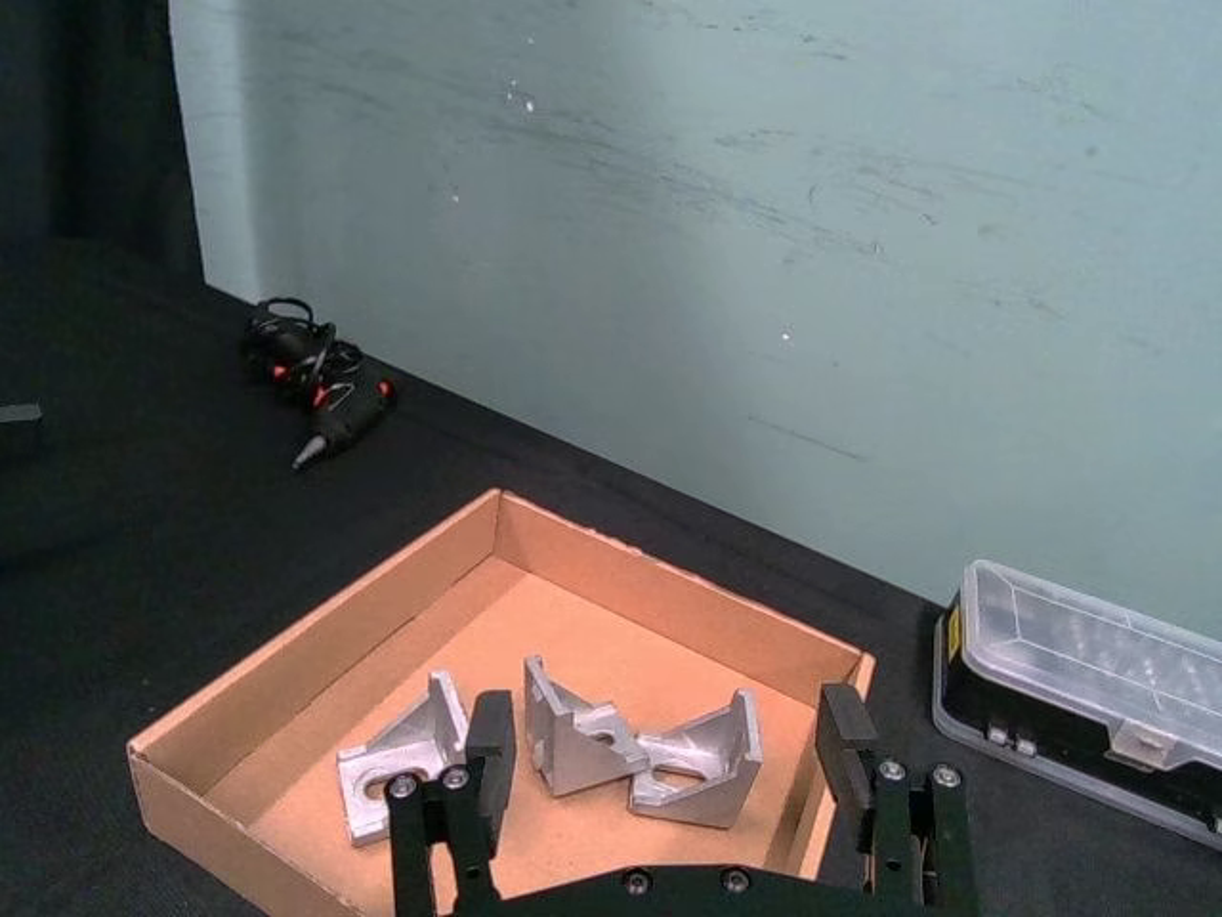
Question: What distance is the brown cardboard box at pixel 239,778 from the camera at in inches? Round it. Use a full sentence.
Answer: The camera sees the brown cardboard box at pixel 239,778 at a depth of 10 inches.

